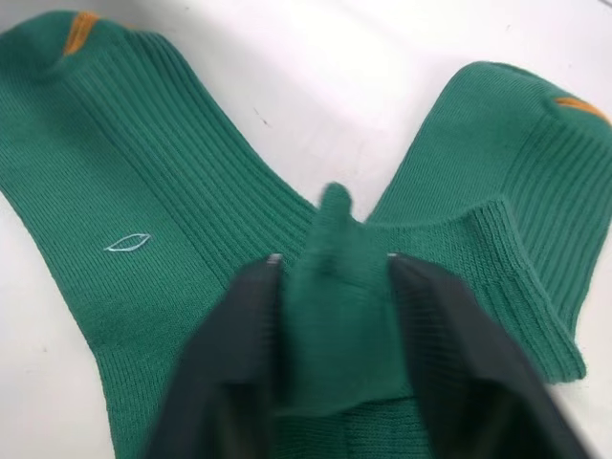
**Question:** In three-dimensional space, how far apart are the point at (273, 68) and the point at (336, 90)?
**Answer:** 0.029 m.

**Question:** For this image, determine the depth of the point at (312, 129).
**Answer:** 0.150 m.

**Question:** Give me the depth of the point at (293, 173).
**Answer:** 0.137 m.

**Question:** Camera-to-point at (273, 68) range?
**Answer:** 0.162 m.

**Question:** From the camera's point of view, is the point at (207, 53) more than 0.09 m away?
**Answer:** Yes.

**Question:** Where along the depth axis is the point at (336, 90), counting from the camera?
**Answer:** 0.162 m.

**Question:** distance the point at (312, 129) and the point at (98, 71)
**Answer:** 0.081 m.

